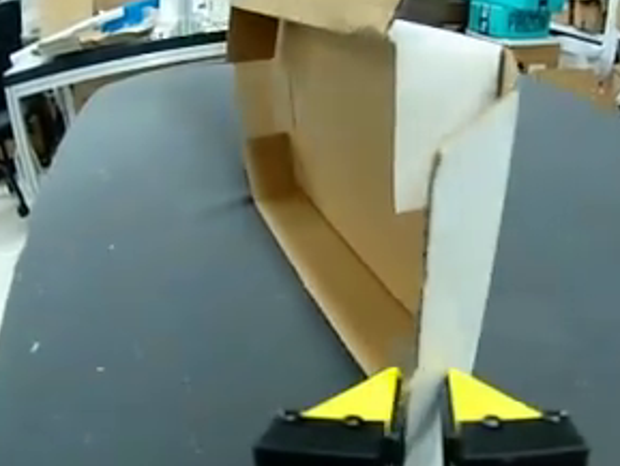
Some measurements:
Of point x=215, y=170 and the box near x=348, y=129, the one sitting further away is point x=215, y=170.
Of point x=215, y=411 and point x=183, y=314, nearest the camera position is point x=215, y=411.
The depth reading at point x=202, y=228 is 304 millimeters.
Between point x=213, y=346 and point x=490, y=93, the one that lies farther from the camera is point x=213, y=346.
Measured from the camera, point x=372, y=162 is 227 millimeters away.
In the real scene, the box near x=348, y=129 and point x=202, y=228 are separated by 127 millimeters, point to point.
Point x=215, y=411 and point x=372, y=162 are 142 millimeters apart.
